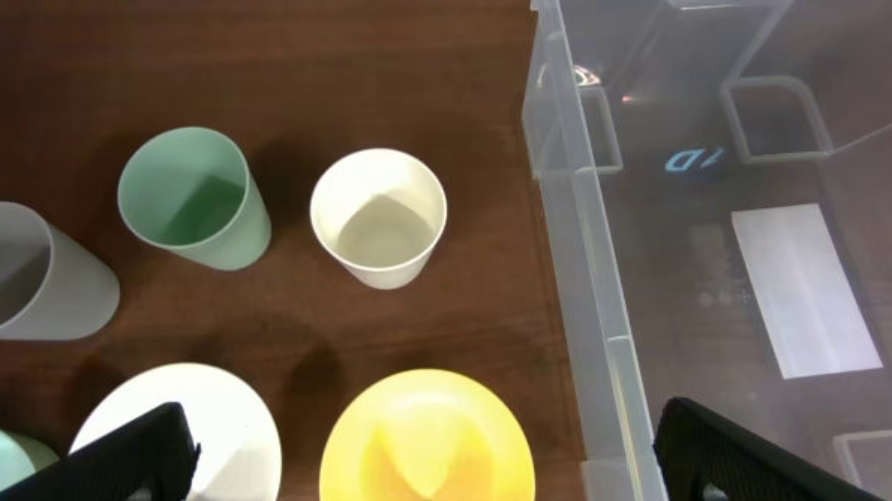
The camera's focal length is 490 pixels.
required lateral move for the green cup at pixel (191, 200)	left
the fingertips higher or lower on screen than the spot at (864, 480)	higher
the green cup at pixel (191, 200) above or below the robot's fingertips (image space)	above
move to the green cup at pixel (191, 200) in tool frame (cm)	16.8 left; 4.3 down; 25.0 forward
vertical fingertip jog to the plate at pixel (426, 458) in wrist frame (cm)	18.2 down
